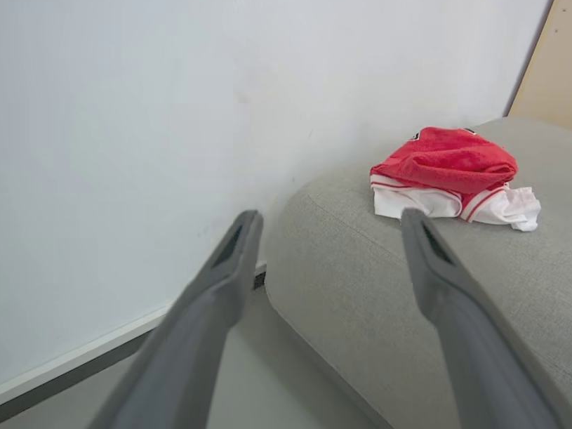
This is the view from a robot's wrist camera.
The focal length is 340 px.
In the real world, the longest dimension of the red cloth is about 6.2 inches.
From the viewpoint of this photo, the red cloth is 17.2 inches away.
